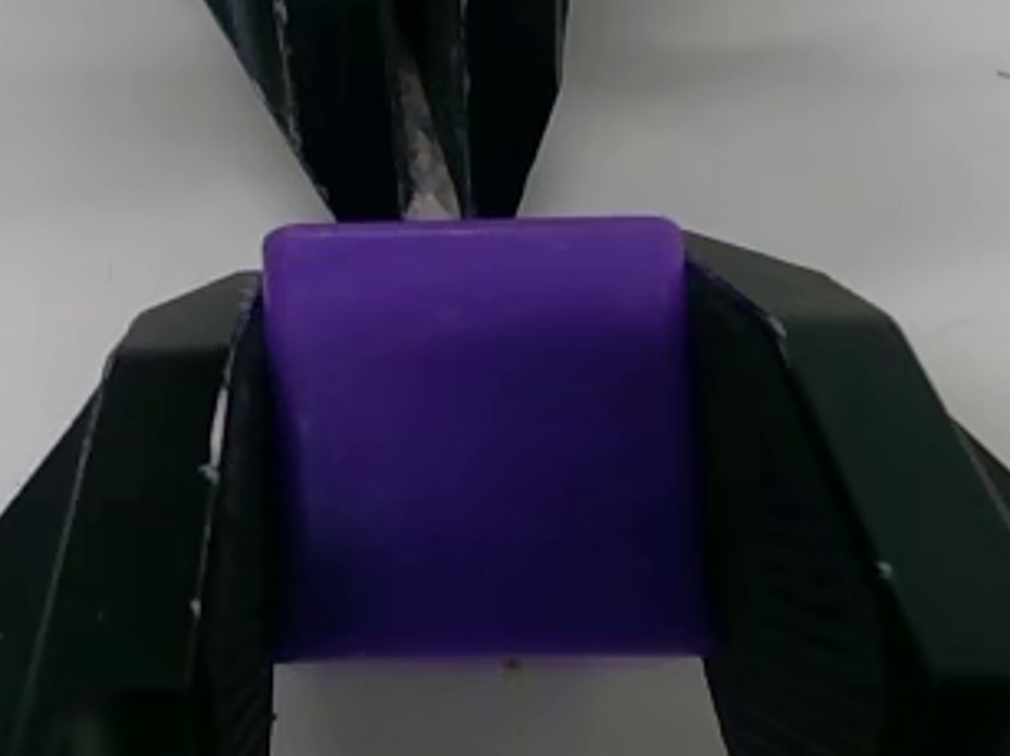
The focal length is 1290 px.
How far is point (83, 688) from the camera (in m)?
0.058
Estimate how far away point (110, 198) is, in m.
0.112
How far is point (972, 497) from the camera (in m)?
0.063
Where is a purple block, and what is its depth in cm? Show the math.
Location: (481, 376)
Edges: (480, 225), (489, 656)
Size in pixels = sqrt((489 - 480)^2 + (656 - 225)^2) = 431 px
True size: about 2.7 cm
Distance = focal length * true size / size in pixels = 1290 * 2.7 / 431 = 8.1 cm
